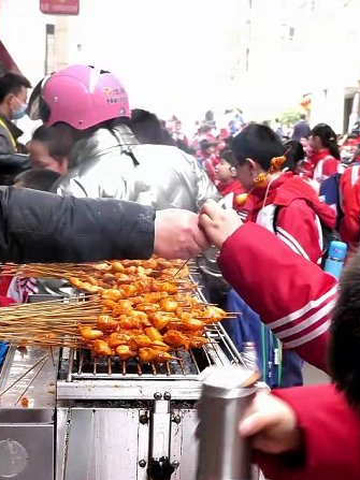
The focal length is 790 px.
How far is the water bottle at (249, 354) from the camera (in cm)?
233.2
